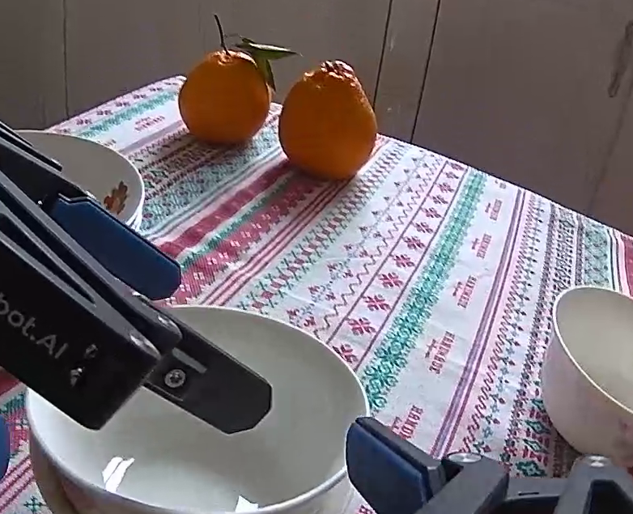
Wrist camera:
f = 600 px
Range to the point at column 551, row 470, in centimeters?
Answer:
27.4
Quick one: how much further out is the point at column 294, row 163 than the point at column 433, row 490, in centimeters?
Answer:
39.7
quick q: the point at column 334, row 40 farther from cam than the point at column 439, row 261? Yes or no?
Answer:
yes
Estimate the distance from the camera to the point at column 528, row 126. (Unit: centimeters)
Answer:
105.4
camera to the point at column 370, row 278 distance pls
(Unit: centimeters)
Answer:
39.1
